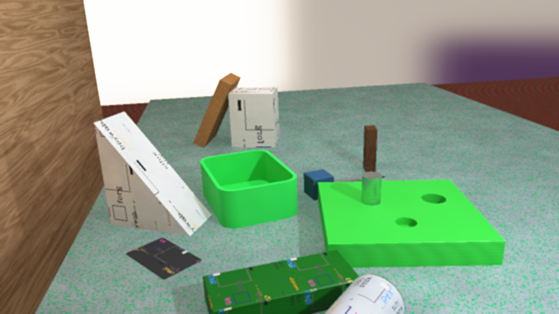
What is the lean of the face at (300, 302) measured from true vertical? 0 deg
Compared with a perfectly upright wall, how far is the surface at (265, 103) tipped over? 0 deg
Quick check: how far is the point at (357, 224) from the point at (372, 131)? 26.8 centimetres
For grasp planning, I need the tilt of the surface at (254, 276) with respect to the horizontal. 0 deg
